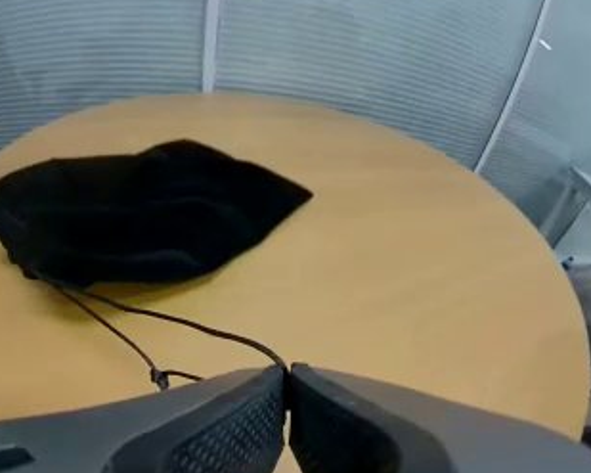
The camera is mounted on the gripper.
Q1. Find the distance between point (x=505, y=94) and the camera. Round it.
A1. 89 cm.

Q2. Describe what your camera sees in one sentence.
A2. A black fabric pouch with a thin black drawstring lies on a round, light wooden table in front of the gripper, with pale ribbed panels behind it.

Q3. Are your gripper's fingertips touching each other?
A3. Yes, the two fingertips appear to be pressed together.

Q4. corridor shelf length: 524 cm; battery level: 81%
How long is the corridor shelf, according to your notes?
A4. The corridor shelf is 524 cm long.

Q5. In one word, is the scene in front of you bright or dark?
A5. Bright

